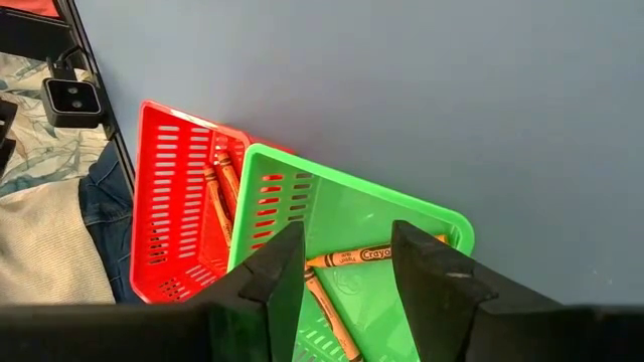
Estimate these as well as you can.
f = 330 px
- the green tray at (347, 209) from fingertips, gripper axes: 0.006 m to the right, 0.033 m down and 0.088 m forward
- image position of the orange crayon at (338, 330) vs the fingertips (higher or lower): lower
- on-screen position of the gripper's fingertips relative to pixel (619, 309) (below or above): above
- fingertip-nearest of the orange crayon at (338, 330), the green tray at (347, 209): the green tray
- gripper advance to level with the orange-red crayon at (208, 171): 0.157 m
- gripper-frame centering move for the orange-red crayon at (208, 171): 0.102 m to the left and 0.032 m down
